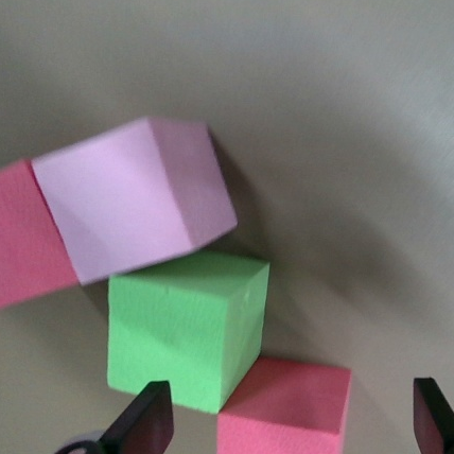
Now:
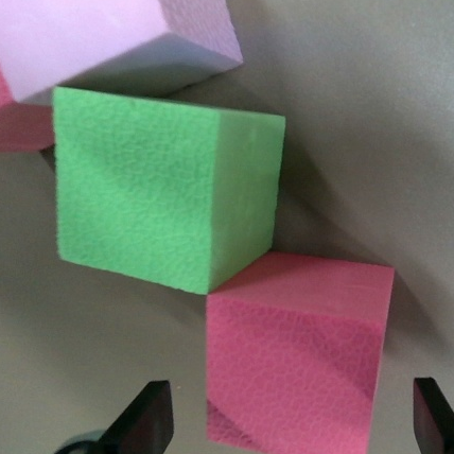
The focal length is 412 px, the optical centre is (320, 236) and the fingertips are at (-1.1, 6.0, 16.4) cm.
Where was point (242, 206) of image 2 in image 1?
[240, 343]
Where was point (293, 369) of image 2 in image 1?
out of view
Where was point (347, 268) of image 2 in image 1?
[315, 375]
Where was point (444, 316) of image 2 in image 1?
[391, 405]
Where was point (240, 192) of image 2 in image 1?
[238, 335]
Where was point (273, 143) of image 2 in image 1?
[260, 290]
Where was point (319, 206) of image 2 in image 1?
[293, 323]
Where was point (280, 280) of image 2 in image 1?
[266, 392]
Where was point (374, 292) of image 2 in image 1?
[336, 400]
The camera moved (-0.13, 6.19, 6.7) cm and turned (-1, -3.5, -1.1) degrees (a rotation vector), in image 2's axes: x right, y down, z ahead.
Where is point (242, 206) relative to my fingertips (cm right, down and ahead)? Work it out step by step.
Same point in image 1: (240, 343)
Lens distortion: small
Corrected for the turn = (240, 343) rotated by (1, 3.5, 1.1) degrees = (264, 333)
Disparity in y = 333 - 206 = 127 px
Pixels from centre = 333 - 236 = 97 px
Depth = (focal length * move down - pixels from centre * move ahead) / disparity = (412 * 6.19 - 97 * 6.7) / 127 = (2550.28 - 649.9) / 127 = 1900.38 / 127 = 15.0 cm
Right of the camera = (x - centre x) * depth / focal length = (242 - 320) * 15.0 / 412 = -2.8 cm
Down from the camera = (y - centre y) * depth / focal length = (206 - 236) * 15.0 / 412 = -1.1 cm
Offset = (right, down, depth) - fingertips = (-2.8, -1.1, 15.0) - (-1.1, 6.0, 16.4) = (-1.7, -7.1, -1.4) cm
Between the fingers? no
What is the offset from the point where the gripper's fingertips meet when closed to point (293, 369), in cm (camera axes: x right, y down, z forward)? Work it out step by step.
Same point in image 1: out of view, so can't triangulate
Depth by eye ~ 13.3 cm
Right of the camera = (x - centre x) * depth / focal length = (293 - 320) * 13.3 / 412 = -0.9 cm
Down from the camera = (y - centre y) * depth / focal length = (369 - 236) * 13.3 / 412 = 4.3 cm
Offset = (right, down, depth) - fingertips = (-0.9, 4.3, 13.3) - (-1.1, 6.0, 16.4) = (0.2, -1.7, -3.1) cm
Between the fingers? no
